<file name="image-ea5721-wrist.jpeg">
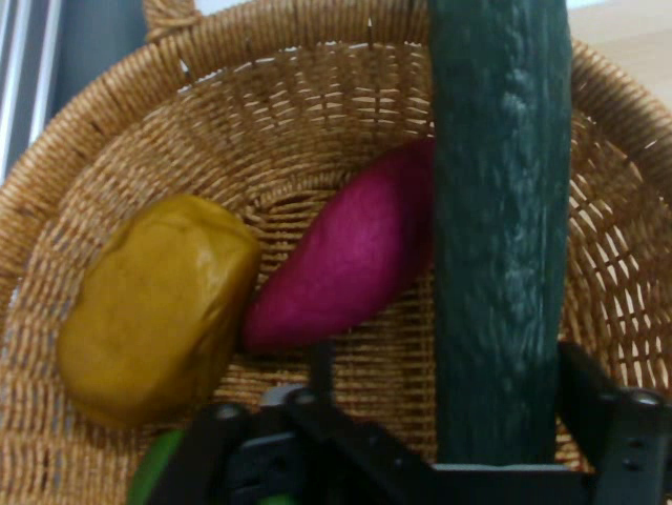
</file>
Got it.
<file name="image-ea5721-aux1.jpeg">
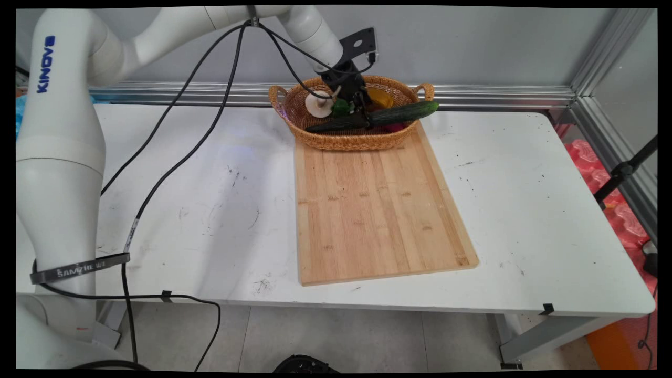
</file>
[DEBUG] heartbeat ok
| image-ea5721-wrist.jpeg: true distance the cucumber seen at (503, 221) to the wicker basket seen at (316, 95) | 11.3 cm |
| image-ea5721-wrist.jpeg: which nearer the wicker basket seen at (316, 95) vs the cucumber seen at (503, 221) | The cucumber |
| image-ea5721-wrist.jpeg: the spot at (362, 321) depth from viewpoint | 23.8 cm |
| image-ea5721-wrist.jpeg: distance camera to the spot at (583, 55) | 20.0 cm |
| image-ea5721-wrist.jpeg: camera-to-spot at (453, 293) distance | 17.5 cm |
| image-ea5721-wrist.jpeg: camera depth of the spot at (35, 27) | 45.2 cm |
